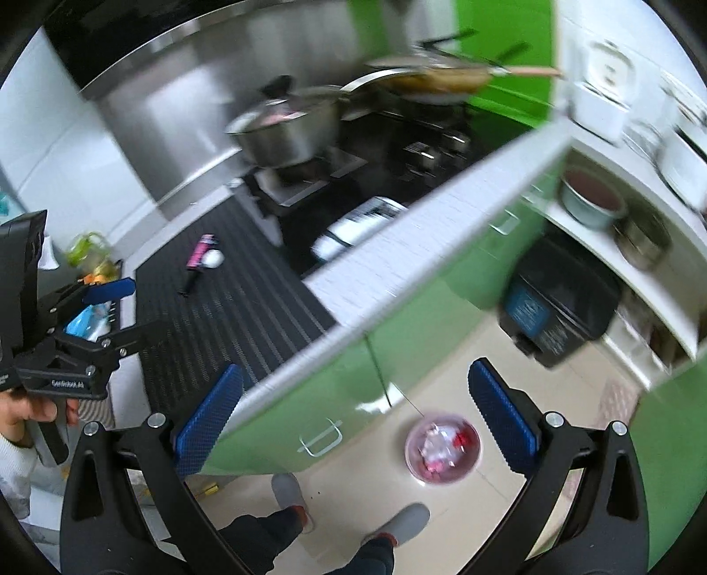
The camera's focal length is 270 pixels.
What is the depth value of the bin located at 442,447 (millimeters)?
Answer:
738 millimetres
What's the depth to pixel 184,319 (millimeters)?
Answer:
367 millimetres
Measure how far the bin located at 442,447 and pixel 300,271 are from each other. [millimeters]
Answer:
748 millimetres
